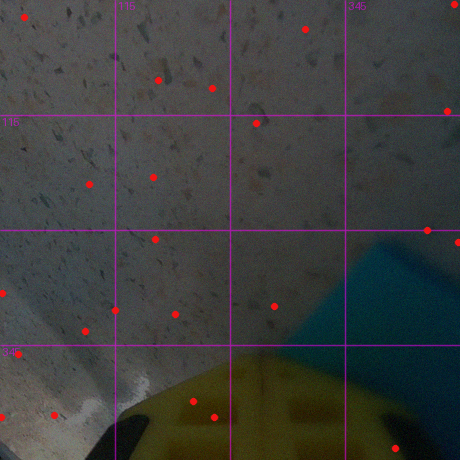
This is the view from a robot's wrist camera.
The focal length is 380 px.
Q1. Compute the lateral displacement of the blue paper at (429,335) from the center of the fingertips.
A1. 2.8 centimeters to the right.

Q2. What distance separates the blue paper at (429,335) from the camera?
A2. 6.3 centimeters.

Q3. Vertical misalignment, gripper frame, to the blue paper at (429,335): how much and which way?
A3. 2.9 centimeters up.

